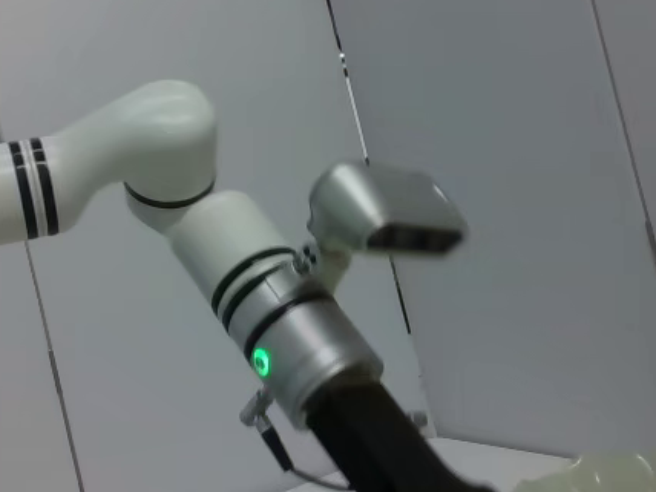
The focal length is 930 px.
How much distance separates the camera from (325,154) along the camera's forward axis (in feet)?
3.52

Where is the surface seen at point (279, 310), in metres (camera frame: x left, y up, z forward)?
(0.027, -0.036, 0.527)

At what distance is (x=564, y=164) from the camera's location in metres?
0.81

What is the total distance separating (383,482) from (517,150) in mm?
460

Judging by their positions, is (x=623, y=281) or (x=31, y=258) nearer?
(x=623, y=281)

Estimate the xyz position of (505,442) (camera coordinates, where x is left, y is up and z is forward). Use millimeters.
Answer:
(-185, -204, 989)

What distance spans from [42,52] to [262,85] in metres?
0.24

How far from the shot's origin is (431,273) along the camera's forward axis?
103.5 cm

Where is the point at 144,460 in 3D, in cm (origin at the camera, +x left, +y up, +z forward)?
(18.9, -22.1, 96.7)

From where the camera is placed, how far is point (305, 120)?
1067 millimetres

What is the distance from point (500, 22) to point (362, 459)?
19.39 inches

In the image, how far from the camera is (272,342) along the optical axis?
20.65 inches

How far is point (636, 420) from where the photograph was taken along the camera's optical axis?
0.81 m

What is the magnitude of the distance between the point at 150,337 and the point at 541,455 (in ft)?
1.35

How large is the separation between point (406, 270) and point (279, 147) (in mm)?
204

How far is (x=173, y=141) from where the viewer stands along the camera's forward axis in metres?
0.54

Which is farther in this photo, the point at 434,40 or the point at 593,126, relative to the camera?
the point at 434,40

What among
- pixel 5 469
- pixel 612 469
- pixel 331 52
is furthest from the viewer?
pixel 331 52

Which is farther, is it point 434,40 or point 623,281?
point 434,40

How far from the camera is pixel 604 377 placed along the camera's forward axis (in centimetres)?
83.4

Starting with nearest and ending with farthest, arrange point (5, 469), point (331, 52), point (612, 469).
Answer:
point (612, 469) < point (5, 469) < point (331, 52)

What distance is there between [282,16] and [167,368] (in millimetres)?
421

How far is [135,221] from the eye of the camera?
38.44 inches
